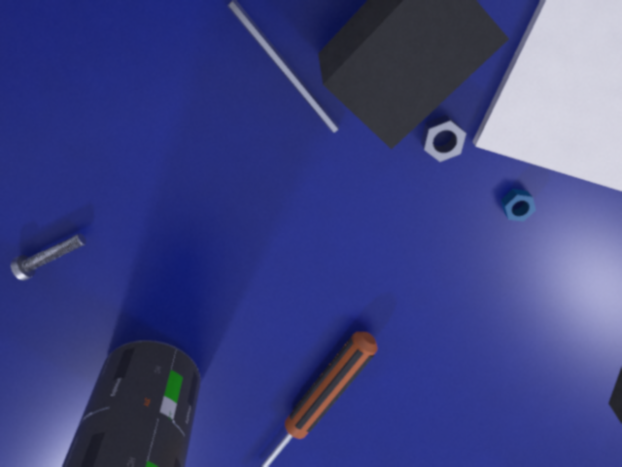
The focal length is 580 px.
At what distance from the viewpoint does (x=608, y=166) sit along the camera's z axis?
259 millimetres

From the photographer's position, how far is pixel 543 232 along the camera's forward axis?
281 mm

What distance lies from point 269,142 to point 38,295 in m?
0.144

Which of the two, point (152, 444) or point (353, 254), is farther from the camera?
point (353, 254)

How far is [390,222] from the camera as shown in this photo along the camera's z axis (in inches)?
10.88

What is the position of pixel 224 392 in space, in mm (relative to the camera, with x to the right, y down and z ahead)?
(-49, 90, 329)

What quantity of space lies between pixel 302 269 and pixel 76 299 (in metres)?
0.116

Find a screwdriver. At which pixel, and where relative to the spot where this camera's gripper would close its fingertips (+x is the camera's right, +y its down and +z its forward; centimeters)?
[327,388], offset (1.1, 6.1, 22.2)

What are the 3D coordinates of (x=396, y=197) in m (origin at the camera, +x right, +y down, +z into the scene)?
(0.040, -0.016, 0.270)

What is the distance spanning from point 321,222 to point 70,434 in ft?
0.667

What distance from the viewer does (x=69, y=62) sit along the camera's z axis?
0.772 ft

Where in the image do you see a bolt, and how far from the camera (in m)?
(44, 257), 0.271 m

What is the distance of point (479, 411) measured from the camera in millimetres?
342

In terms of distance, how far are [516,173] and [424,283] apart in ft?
0.231

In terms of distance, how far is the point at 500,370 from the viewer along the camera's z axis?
326 millimetres

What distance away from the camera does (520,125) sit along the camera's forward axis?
0.815 ft

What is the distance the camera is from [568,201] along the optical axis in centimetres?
27.3

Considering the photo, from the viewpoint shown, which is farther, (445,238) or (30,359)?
(30,359)

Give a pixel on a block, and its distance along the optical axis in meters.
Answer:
(406, 59), 0.193 meters

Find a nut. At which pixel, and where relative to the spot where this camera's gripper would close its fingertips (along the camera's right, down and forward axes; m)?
(450, 146), offset (0.063, -0.059, 0.166)

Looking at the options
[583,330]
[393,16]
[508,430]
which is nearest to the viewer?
[393,16]
